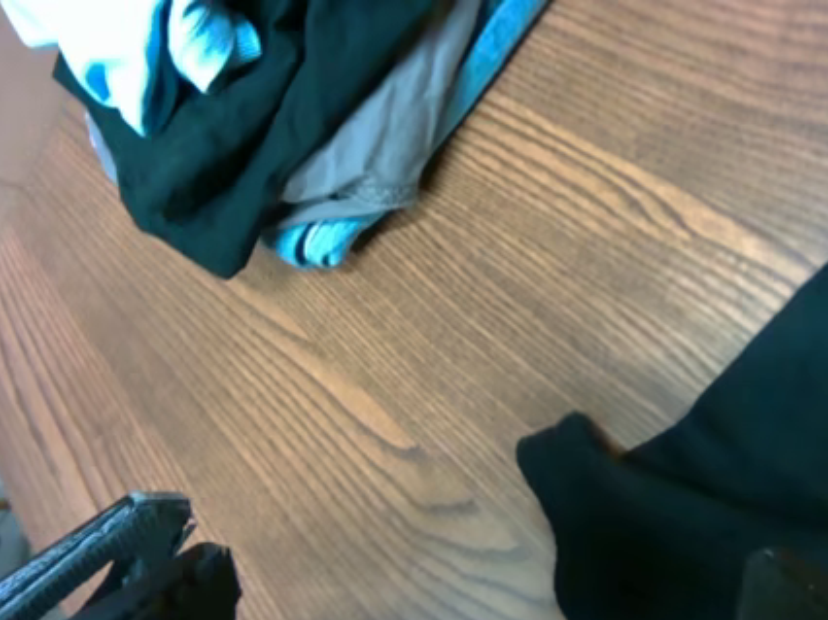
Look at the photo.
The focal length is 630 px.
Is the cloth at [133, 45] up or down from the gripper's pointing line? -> up
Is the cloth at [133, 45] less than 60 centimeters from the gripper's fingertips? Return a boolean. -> true
